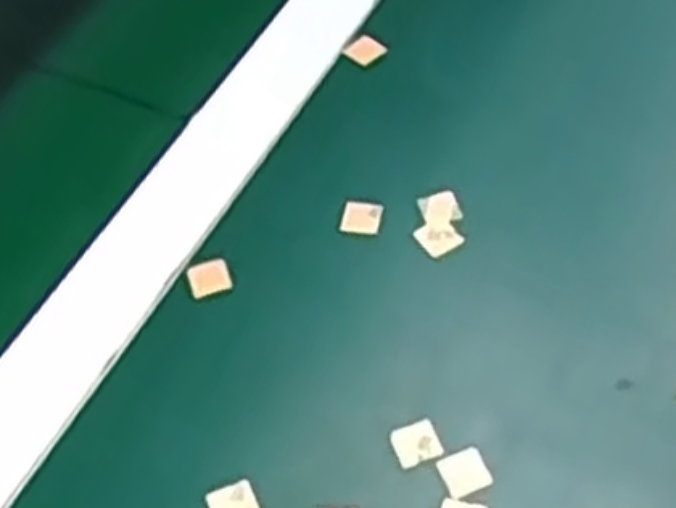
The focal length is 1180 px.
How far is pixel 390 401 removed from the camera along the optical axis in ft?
1.428

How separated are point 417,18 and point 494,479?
0.243 meters

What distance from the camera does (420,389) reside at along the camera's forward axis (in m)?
0.435

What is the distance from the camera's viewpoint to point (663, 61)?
534 mm

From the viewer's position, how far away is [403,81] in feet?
1.813

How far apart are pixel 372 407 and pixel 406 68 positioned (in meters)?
0.188

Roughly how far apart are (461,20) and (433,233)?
137mm

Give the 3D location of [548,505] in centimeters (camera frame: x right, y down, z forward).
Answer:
(7.2, 8.6, 40.2)

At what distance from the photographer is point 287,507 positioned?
41.5 cm

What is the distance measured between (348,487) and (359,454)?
0.52 inches

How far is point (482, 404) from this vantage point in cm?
43.0

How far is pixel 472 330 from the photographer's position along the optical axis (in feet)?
1.483

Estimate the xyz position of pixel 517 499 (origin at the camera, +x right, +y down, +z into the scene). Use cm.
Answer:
(6.2, 8.4, 40.6)

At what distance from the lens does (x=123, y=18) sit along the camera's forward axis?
1.067 meters

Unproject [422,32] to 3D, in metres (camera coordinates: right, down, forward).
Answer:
(0.040, -0.106, 0.560)

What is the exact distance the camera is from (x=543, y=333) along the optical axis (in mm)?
450
